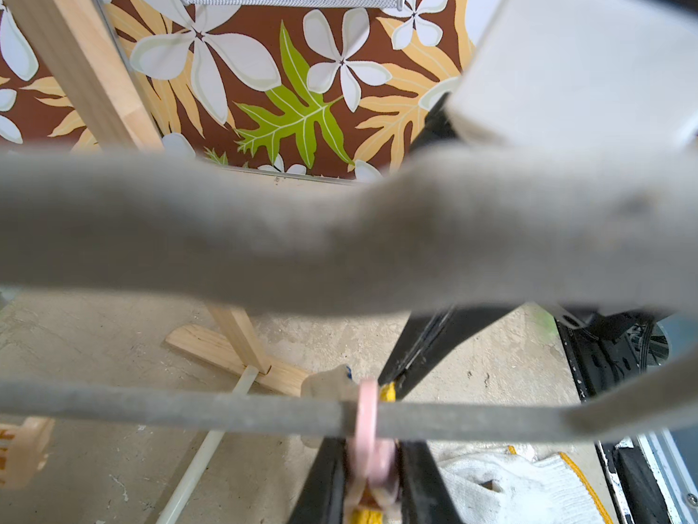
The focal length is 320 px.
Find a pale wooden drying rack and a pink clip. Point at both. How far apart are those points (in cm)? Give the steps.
Pale wooden drying rack: pixel (54, 8), depth ≈ 10.0 cm
Pink clip: pixel (371, 454), depth ≈ 6.3 cm
Difference in the image plane ≈ 15.0 cm
Depth difference = 10.0 − 6.3 = 3.7 cm
Straight-line distance = √(difference in the image plane² + depth difference²) = √(15.0² + 3.7²) = 15.4 cm
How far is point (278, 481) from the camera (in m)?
0.298
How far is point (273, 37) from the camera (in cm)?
49.6
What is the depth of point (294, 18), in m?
0.476
